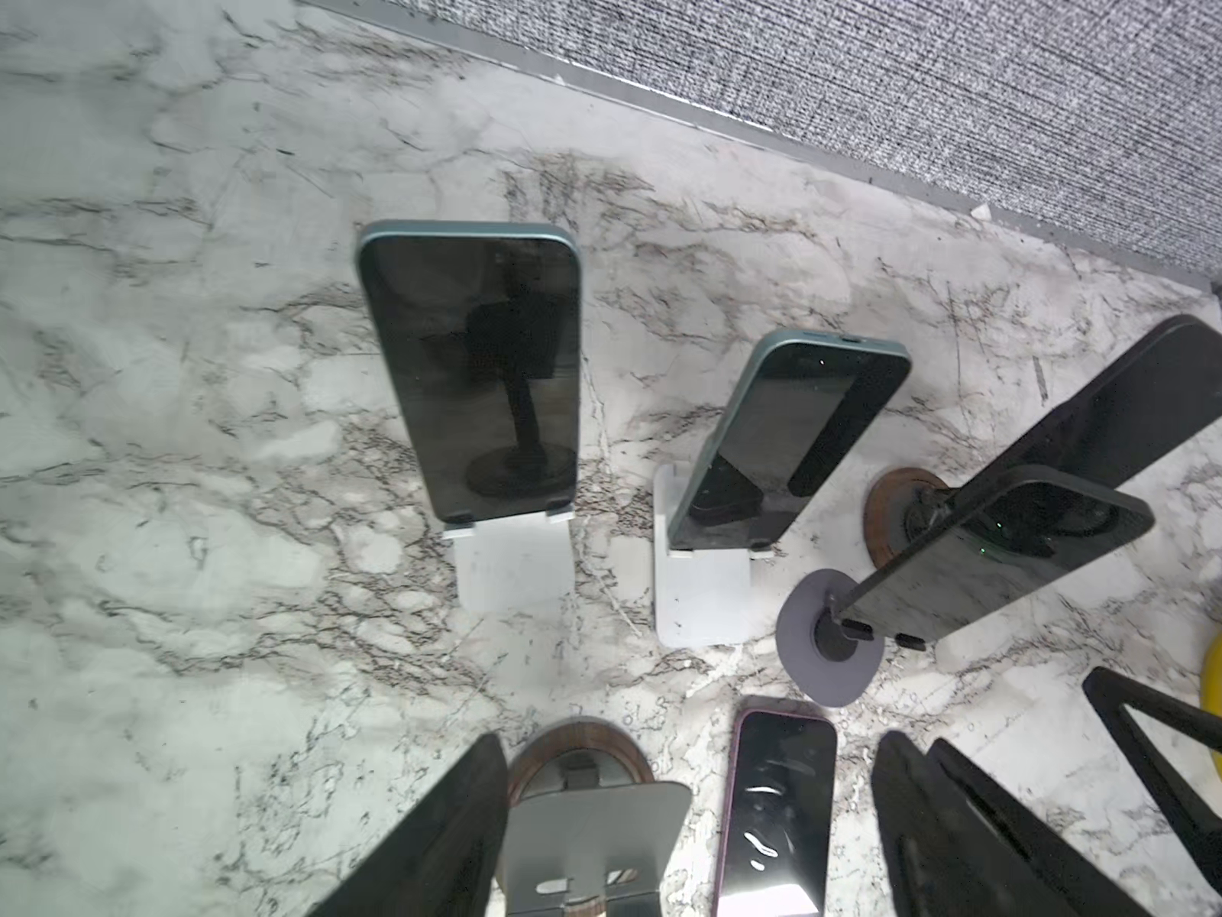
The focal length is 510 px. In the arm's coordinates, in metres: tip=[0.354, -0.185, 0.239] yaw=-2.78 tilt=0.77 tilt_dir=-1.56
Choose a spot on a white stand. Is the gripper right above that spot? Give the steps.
White stand: at (511, 555)
Where the gripper would land: (561, 651)
Error right in the picture ≈ -0.032 m
Error up in the picture ≈ 0.051 m
Picture right, in the arm's axes = (cos(yaw), sin(yaw)) = (cos(-2.78), sin(-2.78)) = (-0.935, -0.354)
Picture up, in the arm's axes = (-sin(yaw), cos(yaw)) = (0.354, -0.935)
Move = error right × picture right + error up × picture up = -0.032 × (-0.935, -0.354) + 0.051 × (0.354, -0.935) = (0.048, -0.036) m
Target = tip + move = (0.354, -0.185) + (0.048, -0.036) = (0.402, -0.221) m
Distance to move = √(0.048² + (-0.036)²) = 0.060 m
Lined up (within 0.02 m)? 0.060 ≥ 0.02, so no
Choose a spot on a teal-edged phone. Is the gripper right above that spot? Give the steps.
Teal-edged phone: at (470, 288)
Where the gripper would land: (561, 651)
Error right in the picture ≈ -0.051 m
Error up in the picture ≈ 0.122 m
Picture right, in the arm's axes = (cos(yaw), sin(yaw)) = (cos(-2.78), sin(-2.78)) = (-0.935, -0.354)
Picture up, in the arm's axes = (-sin(yaw), cos(yaw)) = (0.354, -0.935)
Move = error right × picture right + error up × picture up = -0.051 × (-0.935, -0.354) + 0.122 × (0.354, -0.935) = (0.091, -0.096) m
Target = tip + move = (0.354, -0.185) + (0.091, -0.096) = (0.445, -0.281) m
Distance to move = √(0.091² + (-0.096)²) = 0.132 m
Lined up (within 0.02 m)? 0.132 ≥ 0.02, so no
